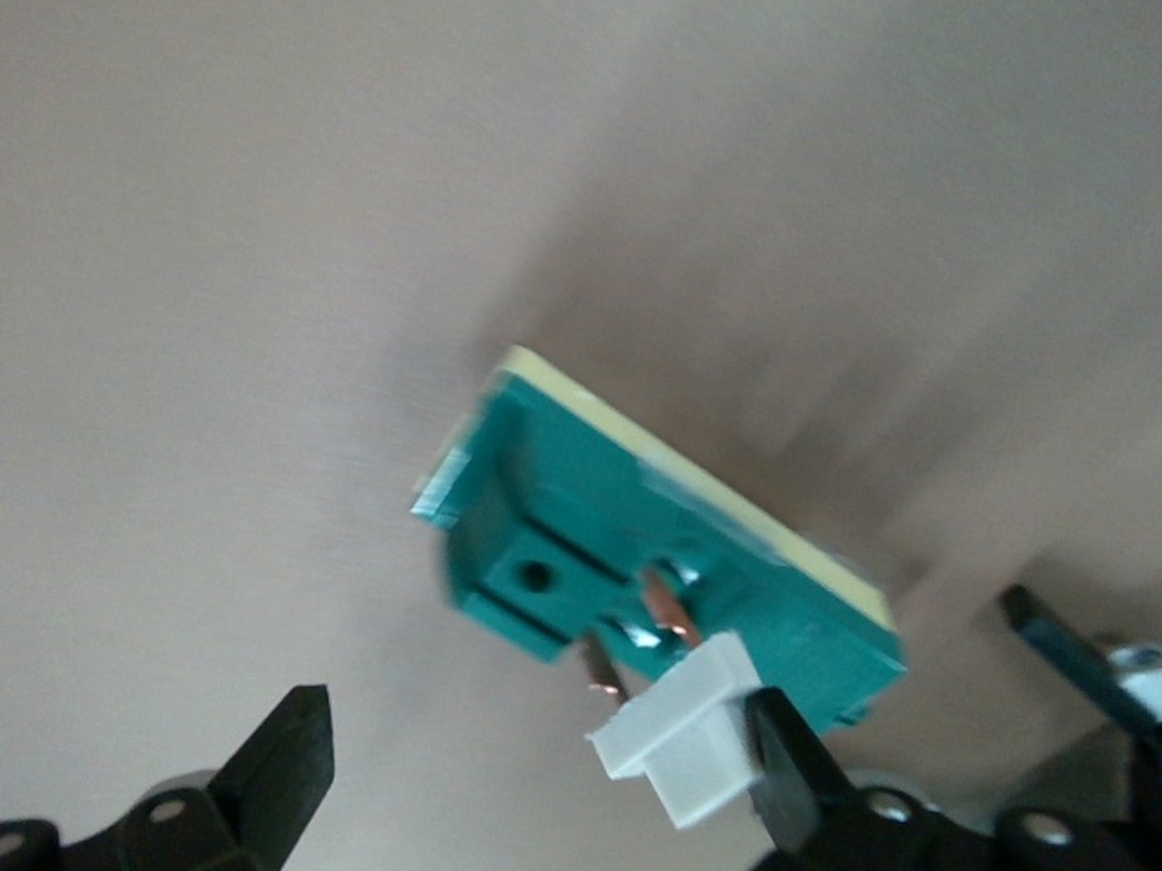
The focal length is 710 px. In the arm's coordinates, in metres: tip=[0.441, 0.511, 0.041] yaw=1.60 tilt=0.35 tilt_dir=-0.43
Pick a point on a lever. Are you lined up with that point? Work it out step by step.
Lever: at (689, 741)
Going straight down, the gripper lands at: (568, 587)
Gap right in the image ≈ 0.034 m
Gap up in the image ≈ 0.007 m (measured parallel to the ground, though from here the point appears below the landing spot)
Image right, in the arm's axes = (cos(yaw), sin(yaw)) = (cos(1.60), sin(1.60)) = (-0.029, 1.000)
Image up, in the arm's axes = (-sin(yaw), cos(yaw)) = (-1.000, -0.029)
Move = gap right * image right + gap up * image up = 0.034 * (-0.029, 1.000) + 0.007 * (-1.000, -0.029) = (-0.008, 0.034) m
Goal = tip + move = (0.441, 0.511) + (-0.008, 0.034) = (0.433, 0.545) m
Distance to move = sqrt((-0.008)^2 + 0.034^2) = 0.035 m
Lined up (within 0.02 m)? 0.035 >= 0.02, so no
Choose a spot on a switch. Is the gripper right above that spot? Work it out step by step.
Switch: at (618, 543)
Going straight down, the gripper lands at: (568, 587)
Gap right in the image ≈ 0.017 m
Gap up in the image ≈ 0.044 m
Image right, in the arm's axes = (cos(yaw), sin(yaw)) = (cos(1.60), sin(1.60)) = (-0.029, 1.000)
Image up, in the arm's axes = (-sin(yaw), cos(yaw)) = (-1.000, -0.029)
Move = gap right * image right + gap up * image up = 0.017 * (-0.029, 1.000) + 0.044 * (-1.000, -0.029) = (-0.044, 0.016) m
Goal = tip + move = (0.441, 0.511) + (-0.044, 0.016) = (0.397, 0.527) m
Distance to move = sqrt((-0.044)^2 + 0.016^2) = 0.047 m
Lined up (within 0.02 m)? 0.047 >= 0.02, so no
